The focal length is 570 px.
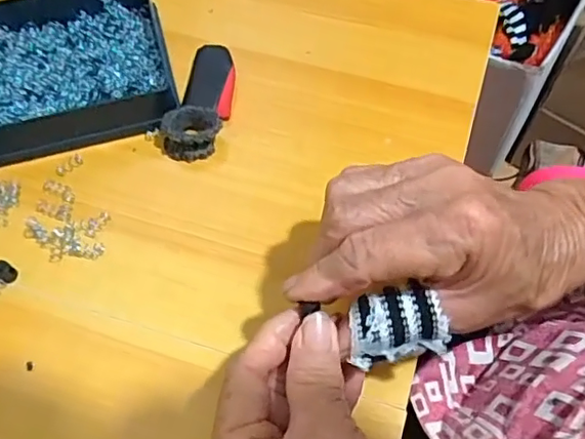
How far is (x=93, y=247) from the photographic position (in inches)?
13.03

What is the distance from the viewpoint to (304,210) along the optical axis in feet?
1.115

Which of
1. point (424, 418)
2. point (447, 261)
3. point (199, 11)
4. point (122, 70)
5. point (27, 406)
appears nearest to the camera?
point (447, 261)

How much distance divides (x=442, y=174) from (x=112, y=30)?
0.271 meters

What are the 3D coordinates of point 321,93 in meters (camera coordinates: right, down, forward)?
(0.019, -0.083, 0.383)

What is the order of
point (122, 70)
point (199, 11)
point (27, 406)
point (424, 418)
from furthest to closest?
point (199, 11) > point (122, 70) > point (424, 418) > point (27, 406)

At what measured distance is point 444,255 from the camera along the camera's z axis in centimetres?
22.2

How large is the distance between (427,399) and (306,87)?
21.1cm

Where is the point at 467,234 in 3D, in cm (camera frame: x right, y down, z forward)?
(6.7, 0.6, 21.7)

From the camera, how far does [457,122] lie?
14.52 inches

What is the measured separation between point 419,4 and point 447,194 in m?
0.235

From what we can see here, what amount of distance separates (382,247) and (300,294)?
0.045 meters

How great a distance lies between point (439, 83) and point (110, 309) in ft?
0.827

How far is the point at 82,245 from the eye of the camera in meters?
0.332

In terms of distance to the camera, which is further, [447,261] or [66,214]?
[66,214]

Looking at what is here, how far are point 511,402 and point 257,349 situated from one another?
0.142m

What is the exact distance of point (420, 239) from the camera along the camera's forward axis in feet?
0.731

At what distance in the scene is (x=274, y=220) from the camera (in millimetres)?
338

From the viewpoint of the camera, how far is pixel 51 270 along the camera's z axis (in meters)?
0.326

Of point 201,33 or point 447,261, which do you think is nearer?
point 447,261

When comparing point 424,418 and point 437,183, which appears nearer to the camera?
point 437,183

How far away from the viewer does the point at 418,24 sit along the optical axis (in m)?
0.406

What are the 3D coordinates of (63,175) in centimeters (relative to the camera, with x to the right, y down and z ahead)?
(-14.1, -2.6, 35.5)
